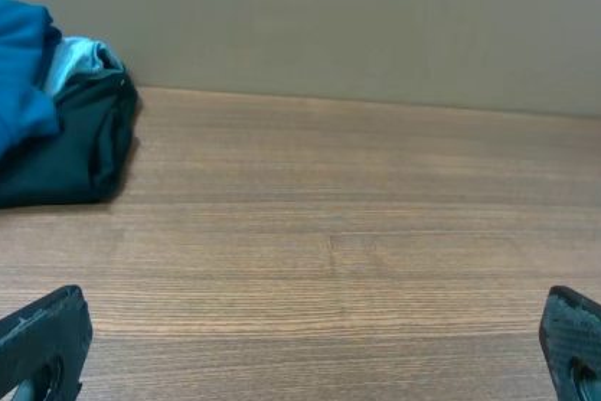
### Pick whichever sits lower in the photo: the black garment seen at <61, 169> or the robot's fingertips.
the robot's fingertips

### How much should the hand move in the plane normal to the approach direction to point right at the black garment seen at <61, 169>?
left by 202 mm, down by 106 mm

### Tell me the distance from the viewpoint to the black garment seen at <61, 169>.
366 mm

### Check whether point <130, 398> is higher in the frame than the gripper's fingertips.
no

